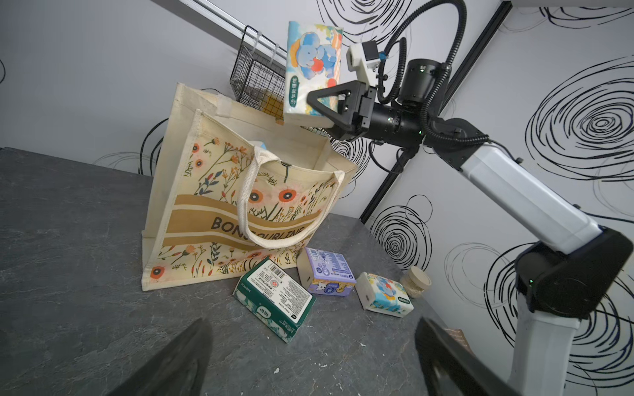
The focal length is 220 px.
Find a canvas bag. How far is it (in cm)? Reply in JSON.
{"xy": [219, 218], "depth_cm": 39.1}
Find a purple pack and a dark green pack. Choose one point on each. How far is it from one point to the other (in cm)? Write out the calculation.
Purple pack: at (326, 273), depth ≈ 54.7 cm
Dark green pack: at (274, 298), depth ≈ 41.8 cm
Difference in the image plane ≈ 10.5 cm
Depth difference = 54.7 − 41.8 = 12.9 cm
Distance = √(difference in the image plane² + depth difference²) = √(10.5² + 12.9²) = 16.6 cm
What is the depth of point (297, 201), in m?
0.398
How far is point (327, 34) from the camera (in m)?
0.345
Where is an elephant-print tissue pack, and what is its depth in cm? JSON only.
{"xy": [310, 65], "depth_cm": 34.6}
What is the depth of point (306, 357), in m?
0.421
